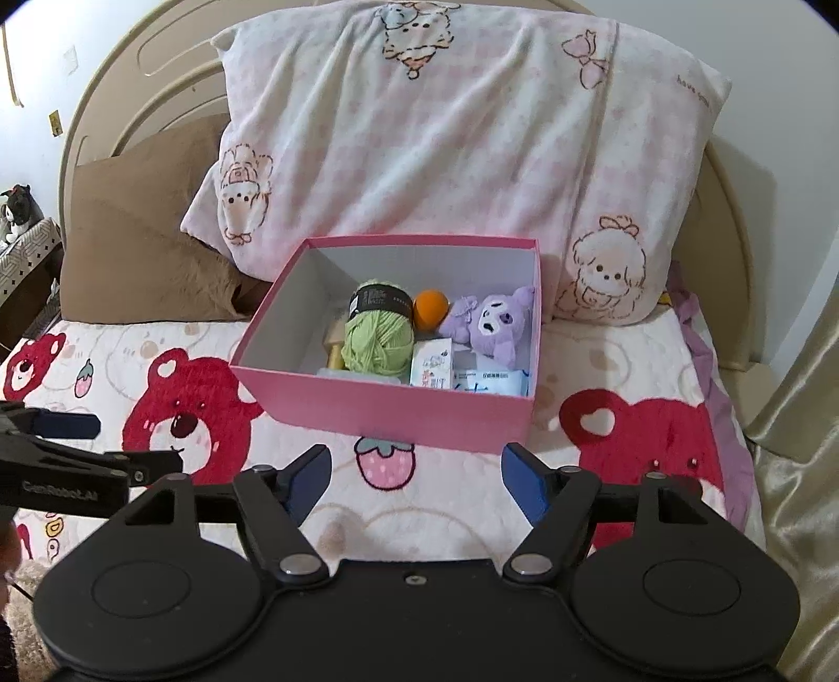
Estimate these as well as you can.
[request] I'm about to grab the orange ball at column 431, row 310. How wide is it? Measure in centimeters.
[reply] 4.1 cm
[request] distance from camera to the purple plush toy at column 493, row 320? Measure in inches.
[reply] Close to 16.8 in.
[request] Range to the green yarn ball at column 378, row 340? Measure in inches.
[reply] Depth: 15.8 in.
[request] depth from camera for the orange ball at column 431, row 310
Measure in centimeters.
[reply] Looks like 44.7 cm.
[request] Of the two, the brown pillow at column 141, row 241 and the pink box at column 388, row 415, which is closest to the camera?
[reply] Pretty sure it's the pink box.
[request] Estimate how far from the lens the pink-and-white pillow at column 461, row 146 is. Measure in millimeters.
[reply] 387 mm or so.
